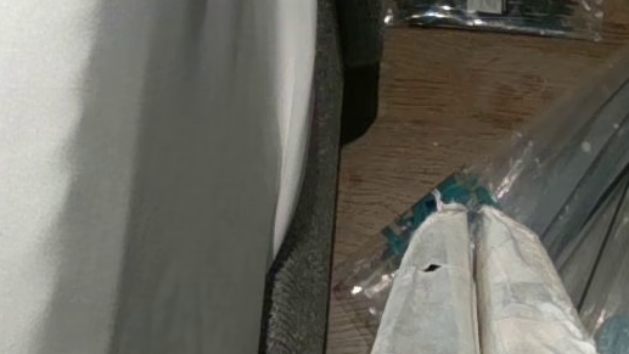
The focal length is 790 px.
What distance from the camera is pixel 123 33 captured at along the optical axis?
0.205 metres

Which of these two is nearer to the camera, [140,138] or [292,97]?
[140,138]

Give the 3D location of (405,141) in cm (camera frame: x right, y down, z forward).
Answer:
(8.9, -3.2, 78.3)

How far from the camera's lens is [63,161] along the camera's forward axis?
0.182 meters

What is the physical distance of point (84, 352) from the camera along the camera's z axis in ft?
0.579

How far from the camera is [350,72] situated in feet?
2.654

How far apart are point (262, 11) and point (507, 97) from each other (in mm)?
501

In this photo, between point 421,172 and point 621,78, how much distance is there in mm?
215

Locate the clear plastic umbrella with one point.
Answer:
(602, 178)

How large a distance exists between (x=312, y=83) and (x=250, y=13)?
7.2 centimetres

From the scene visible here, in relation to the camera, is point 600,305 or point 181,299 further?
point 600,305

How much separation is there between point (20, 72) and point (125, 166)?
3.3 cm

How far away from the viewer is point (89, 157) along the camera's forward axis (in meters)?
0.189

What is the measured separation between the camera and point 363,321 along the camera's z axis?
0.685m

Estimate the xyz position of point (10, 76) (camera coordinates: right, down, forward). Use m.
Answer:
(-0.065, -0.020, 0.179)

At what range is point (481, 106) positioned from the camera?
2.591 feet

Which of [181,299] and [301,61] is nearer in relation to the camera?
[181,299]

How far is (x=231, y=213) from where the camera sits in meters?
0.293
